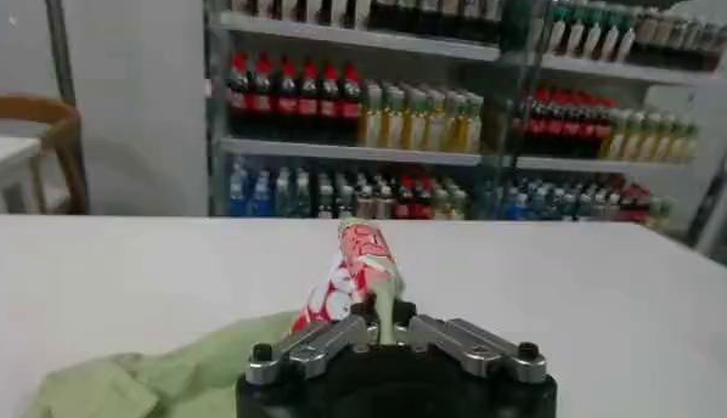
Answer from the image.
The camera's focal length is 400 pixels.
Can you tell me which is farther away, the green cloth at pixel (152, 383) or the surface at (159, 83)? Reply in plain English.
That's the surface at (159, 83).
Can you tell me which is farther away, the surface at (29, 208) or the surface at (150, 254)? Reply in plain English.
That's the surface at (29, 208).
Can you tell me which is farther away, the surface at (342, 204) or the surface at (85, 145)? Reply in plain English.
That's the surface at (85, 145).
